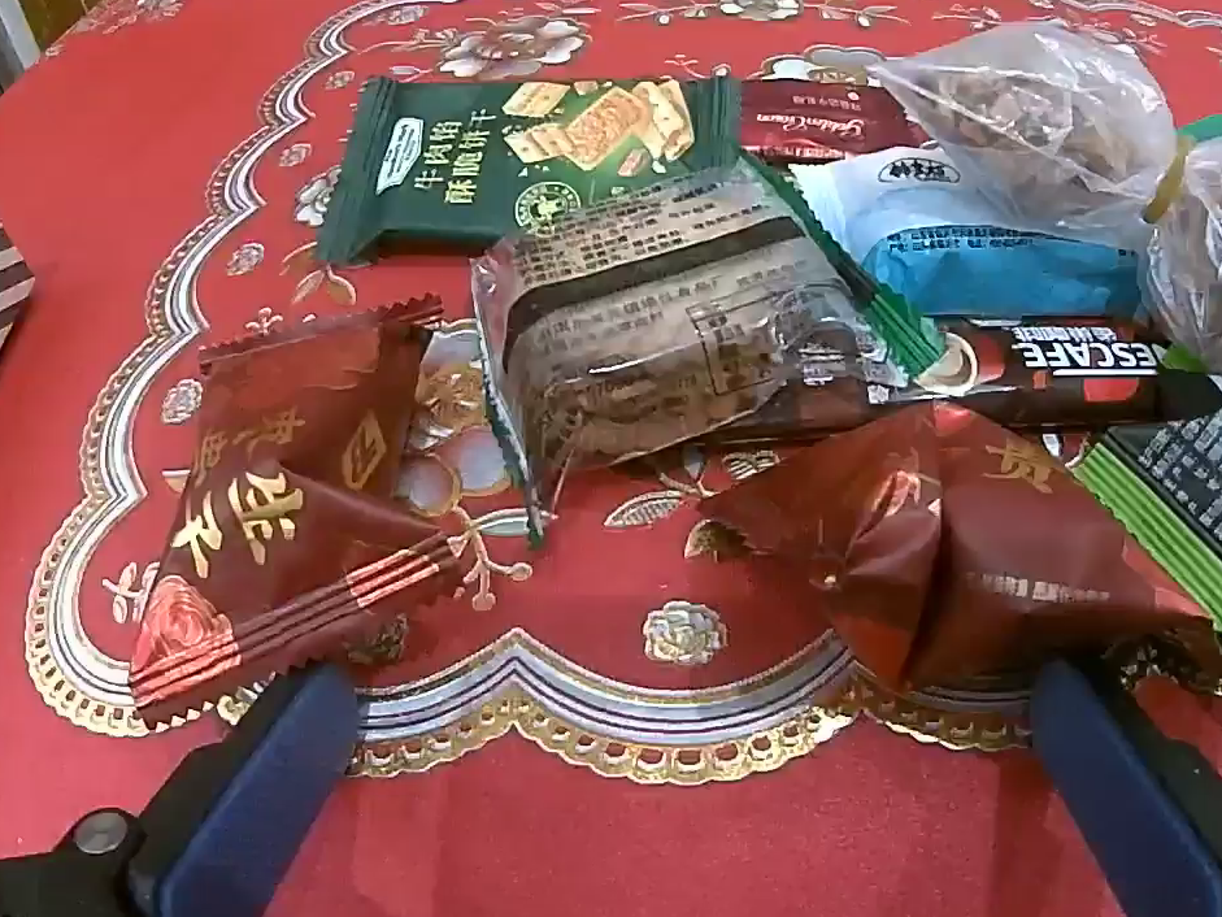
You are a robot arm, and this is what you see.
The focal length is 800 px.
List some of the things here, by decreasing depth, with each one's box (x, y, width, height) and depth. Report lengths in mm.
dark red snack packet: [738, 79, 189, 83]; 186 mm
green biscuit packet: [317, 78, 421, 187]; 170 mm
blue and white packet: [790, 148, 351, 170]; 146 mm
clear plastic snack packet: [471, 162, 473, 371]; 120 mm
clear plastic snack packet: [869, 22, 310, 226]; 119 mm
dark red snack packet: [129, 299, 332, 426]; 98 mm
dark red snack packet: [709, 403, 495, 284]; 97 mm

